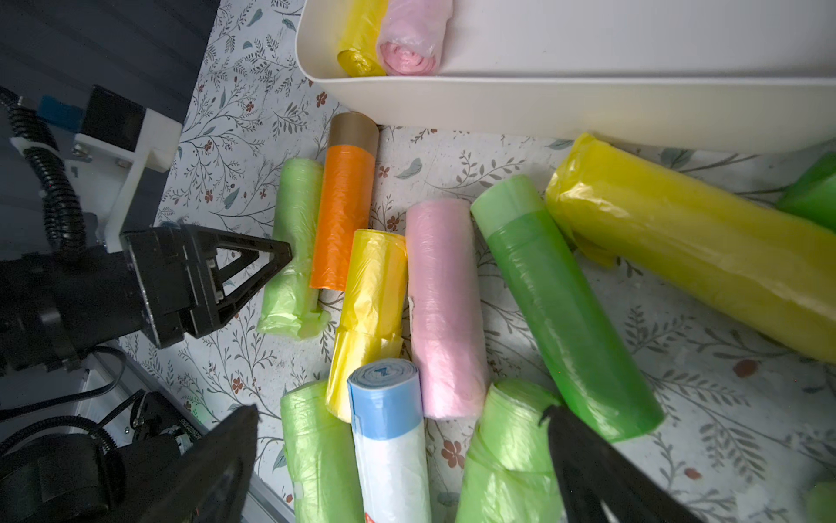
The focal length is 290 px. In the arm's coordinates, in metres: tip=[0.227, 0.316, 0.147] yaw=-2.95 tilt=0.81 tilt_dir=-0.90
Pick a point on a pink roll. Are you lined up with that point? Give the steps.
Pink roll: pixel (445, 306)
Going straight down, the gripper lands at: (476, 381)
Offset right in the image ≈ -0.016 m
Offset up in the image ≈ 0.043 m
Image right, in the arm's axes = (cos(yaw), sin(yaw)) = (cos(-2.95), sin(-2.95)) = (-0.982, -0.190)
Image up, in the arm's axes = (-sin(yaw), cos(yaw)) = (0.190, -0.982)
Move = offset right × image right + offset up × image up = -0.016 × (-0.982, -0.190) + 0.043 × (0.190, -0.982) = (0.024, -0.039) m
Target = tip + move = (0.227, 0.316) + (0.024, -0.039) = (0.251, 0.277) m
Length of the move = √(0.024² + (-0.039)²) = 0.046 m
Lined up (within 0.02 m)? 0.046 ≥ 0.02, so no
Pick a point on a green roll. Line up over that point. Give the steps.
Green roll: pixel (602, 385)
Going straight down, the gripper lands at: (476, 381)
Offset right in the image ≈ 0.065 m
Offset up in the image ≈ 0.003 m
Image right, in the arm's axes = (cos(yaw), sin(yaw)) = (cos(-2.95), sin(-2.95)) = (-0.982, -0.190)
Image up, in the arm's axes = (-sin(yaw), cos(yaw)) = (0.190, -0.982)
Move = offset right × image right + offset up × image up = 0.065 × (-0.982, -0.190) + 0.003 × (0.190, -0.982) = (-0.063, -0.015) m
Target = tip + move = (0.227, 0.316) + (-0.063, -0.015) = (0.164, 0.301) m
Length of the move = √((-0.063)² + (-0.015)²) = 0.065 m
Lined up to begin with (within 0.02 m)? 0.065 ≥ 0.02, so no
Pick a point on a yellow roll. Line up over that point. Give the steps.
Yellow roll: pixel (747, 256)
Going straight down, the gripper lands at: (476, 381)
Offset right in the image ≈ 0.127 m
Offset up in the image ≈ 0.059 m
Image right, in the arm's axes = (cos(yaw), sin(yaw)) = (cos(-2.95), sin(-2.95)) = (-0.982, -0.190)
Image up, in the arm's axes = (-sin(yaw), cos(yaw)) = (0.190, -0.982)
Move = offset right × image right + offset up × image up = 0.127 × (-0.982, -0.190) + 0.059 × (0.190, -0.982) = (-0.114, -0.082) m
Target = tip + move = (0.227, 0.316) + (-0.114, -0.082) = (0.113, 0.234) m
Length of the move = √((-0.114)² + (-0.082)²) = 0.140 m
Lined up to begin with (within 0.02 m)? 0.140 ≥ 0.02, so no
